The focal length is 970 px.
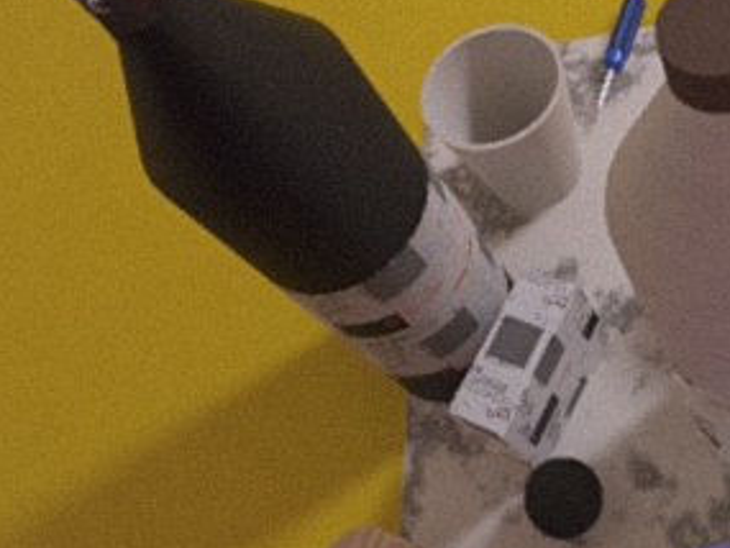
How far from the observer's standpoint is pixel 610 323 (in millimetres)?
523

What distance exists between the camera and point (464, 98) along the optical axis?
556 mm

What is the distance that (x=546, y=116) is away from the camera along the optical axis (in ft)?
1.599

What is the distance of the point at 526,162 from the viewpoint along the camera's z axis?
51.3 centimetres

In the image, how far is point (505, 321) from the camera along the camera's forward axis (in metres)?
0.471

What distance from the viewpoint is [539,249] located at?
0.562 metres

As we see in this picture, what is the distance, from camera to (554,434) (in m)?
0.500

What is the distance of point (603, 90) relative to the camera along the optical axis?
0.578 m

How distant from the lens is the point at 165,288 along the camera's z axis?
0.670 meters
